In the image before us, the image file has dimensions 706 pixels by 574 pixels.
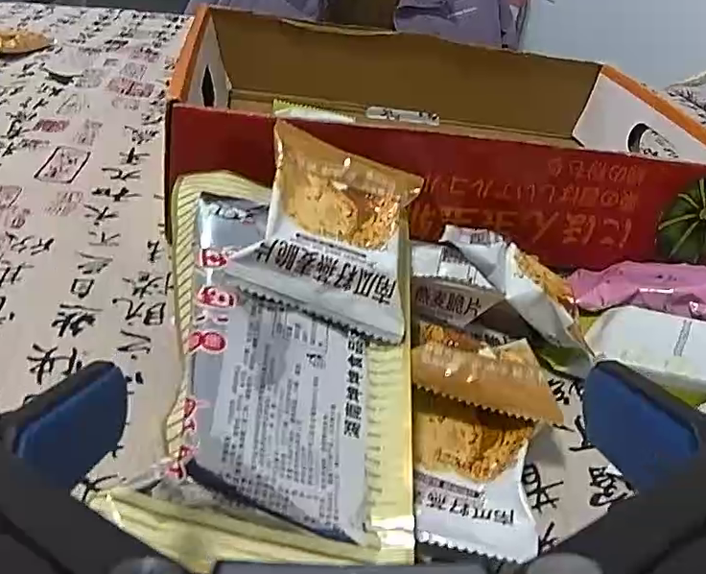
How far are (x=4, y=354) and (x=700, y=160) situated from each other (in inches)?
15.93

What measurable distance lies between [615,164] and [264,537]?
9.91 inches

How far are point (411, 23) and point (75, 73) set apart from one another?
87.3 cm

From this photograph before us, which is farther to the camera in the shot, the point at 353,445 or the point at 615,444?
the point at 353,445

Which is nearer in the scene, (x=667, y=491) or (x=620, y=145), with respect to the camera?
(x=667, y=491)

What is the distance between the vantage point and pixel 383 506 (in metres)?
0.203

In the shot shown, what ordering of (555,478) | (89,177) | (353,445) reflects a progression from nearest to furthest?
(353,445)
(555,478)
(89,177)

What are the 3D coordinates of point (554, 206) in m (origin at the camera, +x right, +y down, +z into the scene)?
(0.101, -0.039, 0.348)

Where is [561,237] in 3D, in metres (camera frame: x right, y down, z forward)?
(0.108, -0.024, 0.361)

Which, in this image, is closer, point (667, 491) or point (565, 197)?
point (667, 491)

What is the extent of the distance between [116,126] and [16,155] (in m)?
0.080

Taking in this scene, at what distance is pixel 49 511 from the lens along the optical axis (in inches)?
2.82

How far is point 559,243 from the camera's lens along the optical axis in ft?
1.191

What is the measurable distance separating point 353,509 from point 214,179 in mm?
151

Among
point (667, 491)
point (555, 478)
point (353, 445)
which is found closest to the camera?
point (667, 491)

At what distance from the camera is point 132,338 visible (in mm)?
272

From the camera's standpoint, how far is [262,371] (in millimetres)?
217

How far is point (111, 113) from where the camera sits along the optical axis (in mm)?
456

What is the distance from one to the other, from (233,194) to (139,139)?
18.2cm

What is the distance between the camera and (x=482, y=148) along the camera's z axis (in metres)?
0.323

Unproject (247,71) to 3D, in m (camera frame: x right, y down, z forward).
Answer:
(-0.079, -0.158, 0.509)

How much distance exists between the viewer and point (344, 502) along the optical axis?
7.82 inches

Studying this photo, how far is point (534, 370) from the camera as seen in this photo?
0.246 metres
